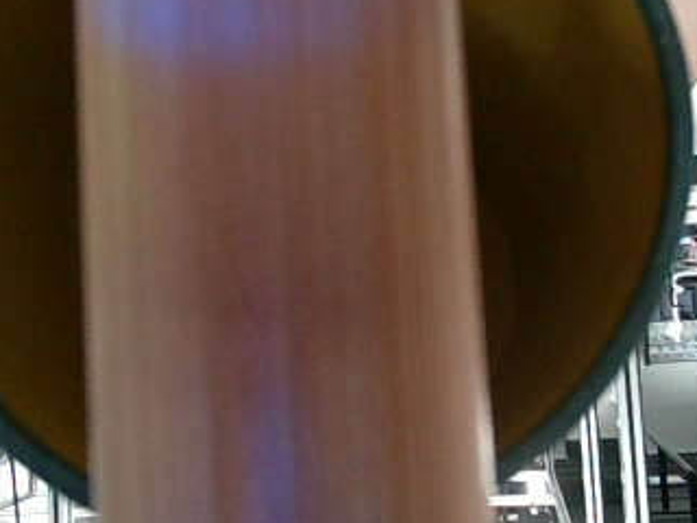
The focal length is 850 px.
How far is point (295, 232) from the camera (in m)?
0.07
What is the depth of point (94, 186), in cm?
7.1
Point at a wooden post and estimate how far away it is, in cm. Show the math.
Position in the image: (290, 458)
Endpoints: (85, 244), (474, 228)
Apparent size = sqrt((474 - 85)^2 + (244 - 228)^2) = 389 px
Real size ≈ 3.3 cm
Depth = focal length * real size / apparent size = 850 * 3.3 / 389 = 7.2 cm
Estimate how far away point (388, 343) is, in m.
0.07
